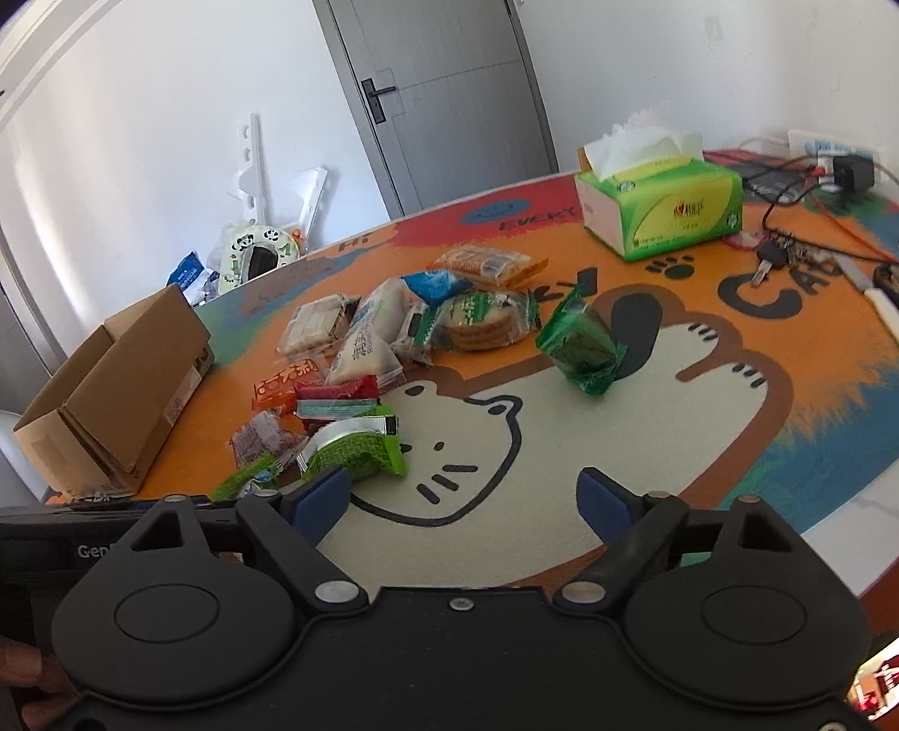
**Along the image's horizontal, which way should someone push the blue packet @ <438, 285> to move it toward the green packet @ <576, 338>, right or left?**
Right

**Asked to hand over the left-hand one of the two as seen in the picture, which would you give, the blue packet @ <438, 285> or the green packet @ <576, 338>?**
The blue packet

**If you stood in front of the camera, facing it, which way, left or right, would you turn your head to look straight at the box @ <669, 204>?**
Left

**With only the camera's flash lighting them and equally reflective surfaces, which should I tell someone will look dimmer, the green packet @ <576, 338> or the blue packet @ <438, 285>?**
The blue packet

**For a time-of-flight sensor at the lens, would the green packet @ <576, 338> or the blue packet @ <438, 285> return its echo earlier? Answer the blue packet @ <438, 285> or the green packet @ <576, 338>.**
The green packet

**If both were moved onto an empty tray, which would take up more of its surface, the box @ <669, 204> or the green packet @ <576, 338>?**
The box

